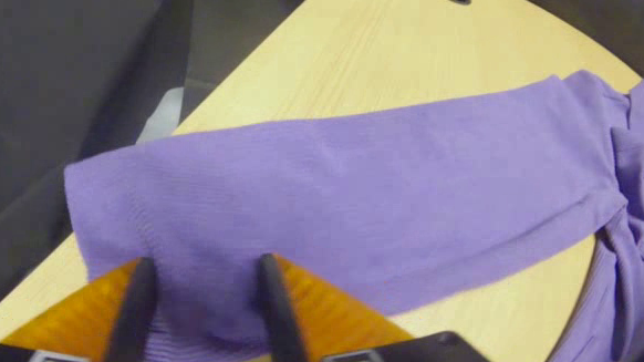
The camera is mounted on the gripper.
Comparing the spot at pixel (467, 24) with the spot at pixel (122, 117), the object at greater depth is the spot at pixel (122, 117).
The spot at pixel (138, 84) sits 70 centimetres from the camera.
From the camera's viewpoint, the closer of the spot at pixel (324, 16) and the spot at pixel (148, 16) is the spot at pixel (324, 16).
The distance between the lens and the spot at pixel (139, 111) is 76 centimetres.
